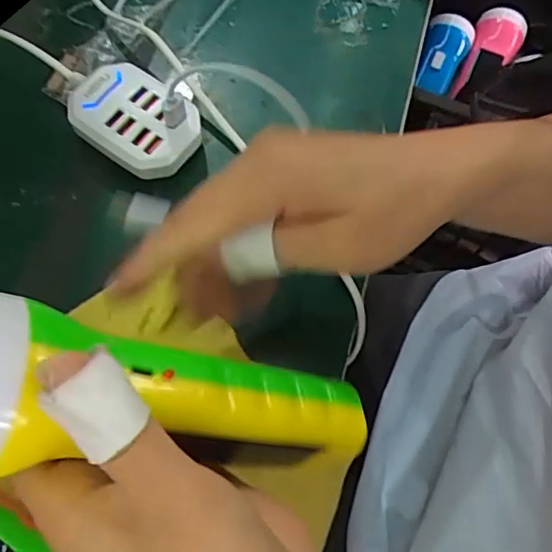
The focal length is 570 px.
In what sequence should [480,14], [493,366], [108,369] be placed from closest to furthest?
[108,369], [493,366], [480,14]

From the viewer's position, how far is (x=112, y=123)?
32.0 cm

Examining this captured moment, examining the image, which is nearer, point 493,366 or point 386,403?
point 493,366

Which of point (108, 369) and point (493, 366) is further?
point (493, 366)

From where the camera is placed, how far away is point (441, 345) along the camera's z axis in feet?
1.31

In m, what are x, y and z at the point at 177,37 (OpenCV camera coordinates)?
(-0.066, -0.159, 0.379)

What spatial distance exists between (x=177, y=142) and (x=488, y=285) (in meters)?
0.24

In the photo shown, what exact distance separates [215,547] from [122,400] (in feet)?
0.16

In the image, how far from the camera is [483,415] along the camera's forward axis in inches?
13.49

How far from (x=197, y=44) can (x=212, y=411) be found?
273mm

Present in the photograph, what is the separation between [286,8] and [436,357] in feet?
0.86

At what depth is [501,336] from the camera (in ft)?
1.26

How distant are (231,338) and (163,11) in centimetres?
23.1

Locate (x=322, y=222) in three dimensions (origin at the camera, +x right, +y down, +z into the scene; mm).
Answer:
(17, -20, 207)

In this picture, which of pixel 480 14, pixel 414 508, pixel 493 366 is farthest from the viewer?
pixel 480 14

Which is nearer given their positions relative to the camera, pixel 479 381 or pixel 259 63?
pixel 479 381

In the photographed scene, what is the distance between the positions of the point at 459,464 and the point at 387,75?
0.26 metres

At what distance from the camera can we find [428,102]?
46.5cm

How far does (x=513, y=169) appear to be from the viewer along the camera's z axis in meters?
0.24

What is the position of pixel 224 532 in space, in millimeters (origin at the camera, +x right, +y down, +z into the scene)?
(-14, 71, 157)

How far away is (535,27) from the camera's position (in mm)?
605

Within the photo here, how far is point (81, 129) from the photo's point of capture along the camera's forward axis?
32.0cm

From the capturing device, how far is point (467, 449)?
0.34m
